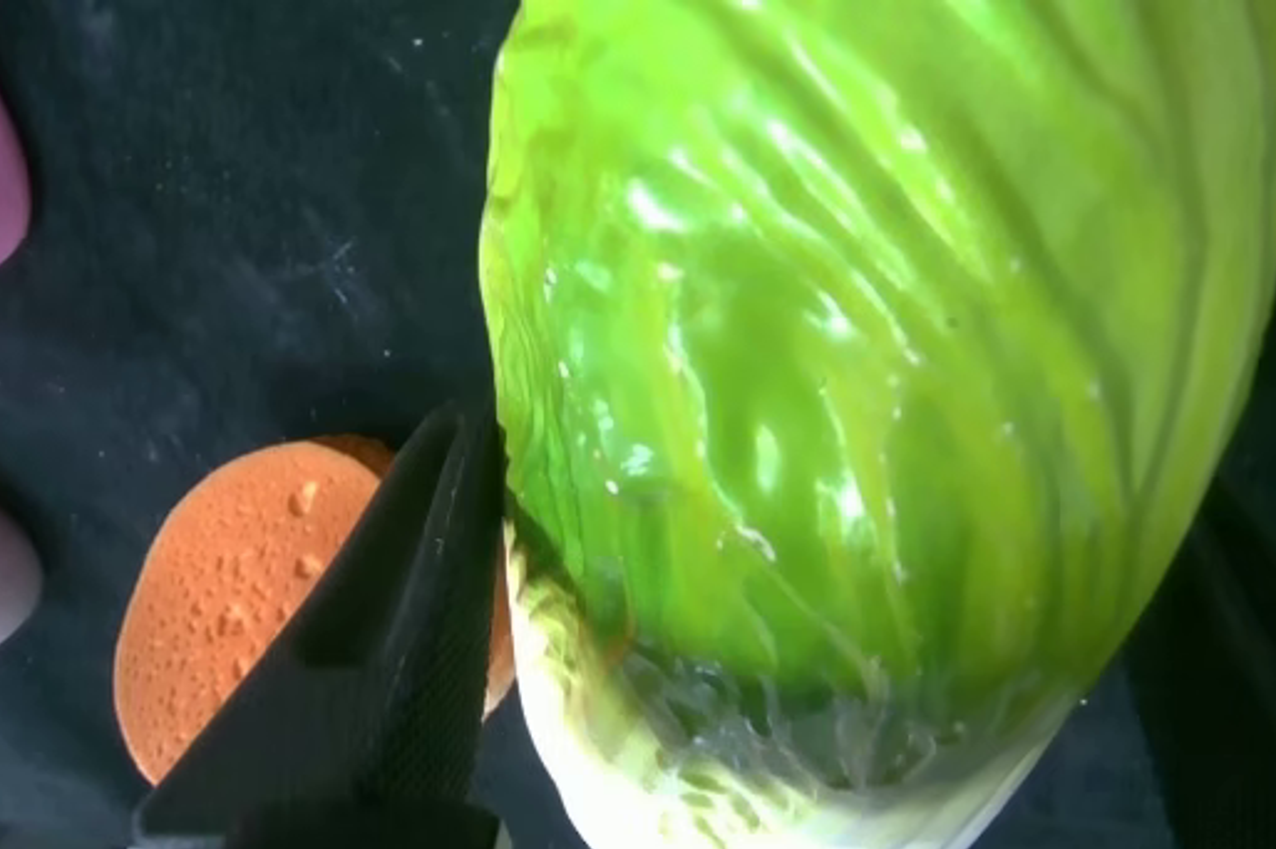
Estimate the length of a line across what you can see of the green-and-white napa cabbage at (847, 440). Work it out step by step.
Real span ≈ 7.7 cm
Opposite edges: (505, 440), (1227, 440)
Apparent span = 1227 − 505 = 722 px
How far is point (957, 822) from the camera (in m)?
0.089
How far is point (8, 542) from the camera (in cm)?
22.9
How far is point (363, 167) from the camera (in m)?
0.131
